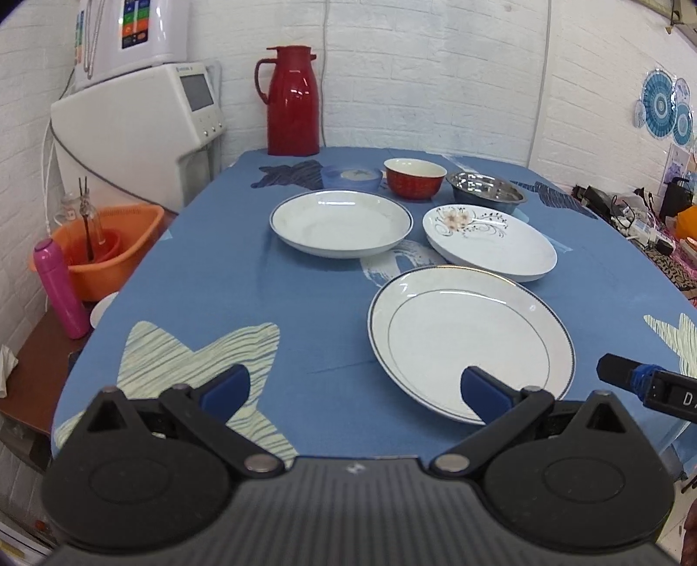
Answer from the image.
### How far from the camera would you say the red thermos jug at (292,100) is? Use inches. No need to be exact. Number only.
27

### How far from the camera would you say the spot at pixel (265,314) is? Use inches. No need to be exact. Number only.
11

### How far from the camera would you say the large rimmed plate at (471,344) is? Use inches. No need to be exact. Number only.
10

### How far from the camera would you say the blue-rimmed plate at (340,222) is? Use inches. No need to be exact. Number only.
17

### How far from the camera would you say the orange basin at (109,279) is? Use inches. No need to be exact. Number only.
19

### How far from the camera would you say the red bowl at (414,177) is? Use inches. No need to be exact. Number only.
19

